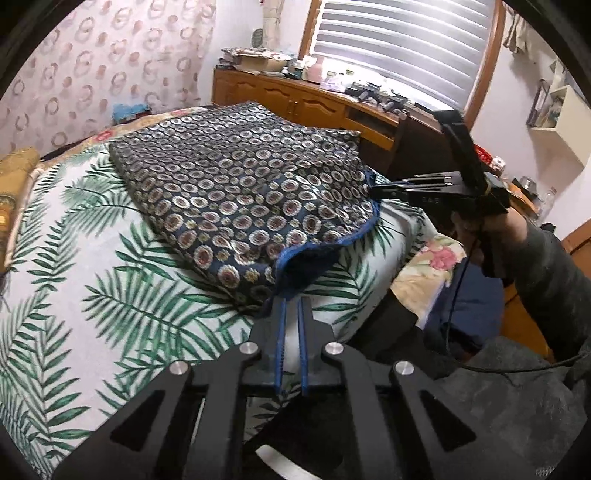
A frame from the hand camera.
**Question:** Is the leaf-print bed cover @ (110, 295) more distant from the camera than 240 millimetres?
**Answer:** Nope.

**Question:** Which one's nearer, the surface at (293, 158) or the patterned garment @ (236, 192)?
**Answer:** patterned garment @ (236, 192)

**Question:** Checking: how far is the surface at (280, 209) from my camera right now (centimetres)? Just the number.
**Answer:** 19.9

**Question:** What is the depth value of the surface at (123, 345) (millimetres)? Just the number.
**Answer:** 113

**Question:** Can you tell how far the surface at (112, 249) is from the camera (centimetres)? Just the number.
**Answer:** 15.9

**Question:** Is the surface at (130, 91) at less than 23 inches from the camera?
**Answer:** Nope.

